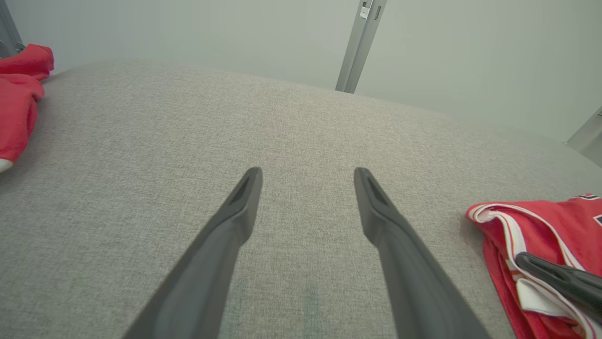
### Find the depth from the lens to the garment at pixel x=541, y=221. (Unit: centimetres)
19.0 centimetres

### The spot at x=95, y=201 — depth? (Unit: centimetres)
16.9 centimetres

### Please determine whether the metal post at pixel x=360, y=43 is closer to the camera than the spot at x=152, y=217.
No

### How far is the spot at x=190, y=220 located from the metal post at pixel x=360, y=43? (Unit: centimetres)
69.3 centimetres

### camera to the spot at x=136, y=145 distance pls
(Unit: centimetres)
21.7 centimetres

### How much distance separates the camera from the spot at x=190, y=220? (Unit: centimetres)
17.2 centimetres

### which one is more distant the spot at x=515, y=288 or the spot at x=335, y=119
The spot at x=335, y=119

